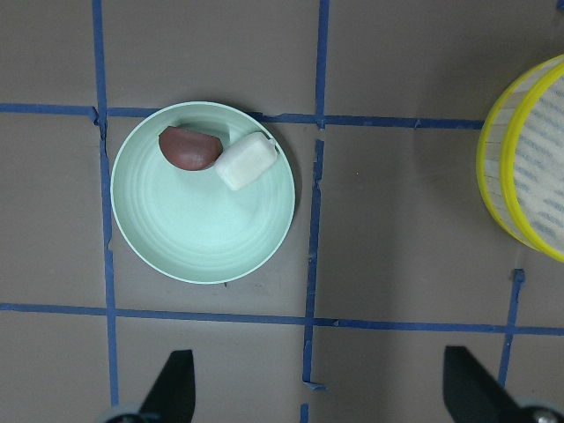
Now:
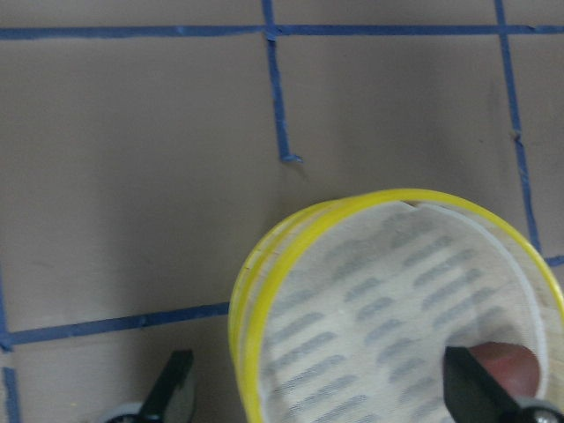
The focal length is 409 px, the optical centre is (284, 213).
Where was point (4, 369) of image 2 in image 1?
[318, 141]
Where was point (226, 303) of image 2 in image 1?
[482, 122]
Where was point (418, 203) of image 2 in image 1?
out of view
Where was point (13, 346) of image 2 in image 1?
[326, 126]
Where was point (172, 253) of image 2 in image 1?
[449, 74]
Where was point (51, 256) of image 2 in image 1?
[361, 63]
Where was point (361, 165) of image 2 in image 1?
out of view
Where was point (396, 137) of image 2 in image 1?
out of view
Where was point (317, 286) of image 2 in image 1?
out of view
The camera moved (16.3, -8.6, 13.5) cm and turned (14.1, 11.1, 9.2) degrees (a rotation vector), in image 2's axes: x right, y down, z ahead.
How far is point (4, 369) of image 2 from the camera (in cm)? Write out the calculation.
Same point in image 1: (318, 141)
Lens distortion: small
Corrected for the turn = (318, 141) rotated by (-14.1, -11.1, -9.2) degrees = (235, 244)
Parallax in x = 235 − 4 = 231 px
Pixels from centre = 235 − 284 = -49 px
Depth = (focal length × move right − pixels from centre × move ahead) ÷ parallax = (409 × 16.3 − (-49) × 13.5) ÷ 231 = (6666.7 − (-661.5)) ÷ 231 = 7328.2 ÷ 231 = 31.7 cm
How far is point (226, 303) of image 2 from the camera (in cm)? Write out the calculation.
Same point in image 1: (482, 122)
Lens distortion: small
Corrected for the turn = (482, 122) rotated by (-14.1, -11.1, -9.2) degrees = (380, 205)
Parallax in x = 380 − 226 = 154 px
Pixels from centre = 380 − 284 = 96 px
Depth = (focal length × move right − pixels from centre × move ahead) ÷ parallax = (409 × 16.3 − 96 × 13.5) ÷ 154 = (6666.7 − 1296) ÷ 154 = 5370.7 ÷ 154 = 34.9 cm
